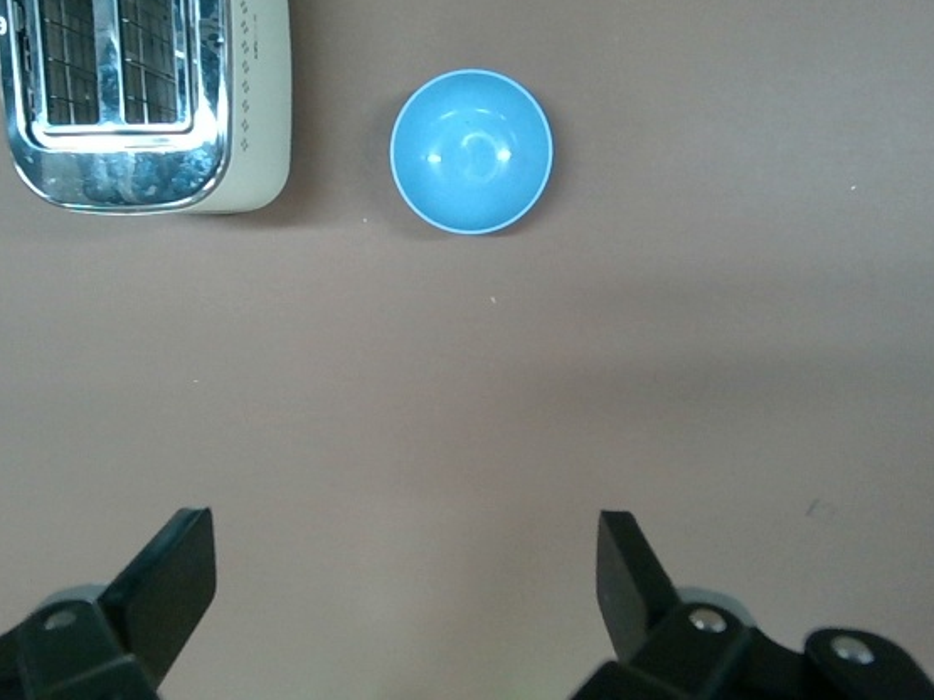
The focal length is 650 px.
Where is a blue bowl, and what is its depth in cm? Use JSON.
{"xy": [472, 140], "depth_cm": 57.8}
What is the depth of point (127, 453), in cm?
64.4
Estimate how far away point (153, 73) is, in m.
0.461
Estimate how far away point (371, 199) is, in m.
0.607
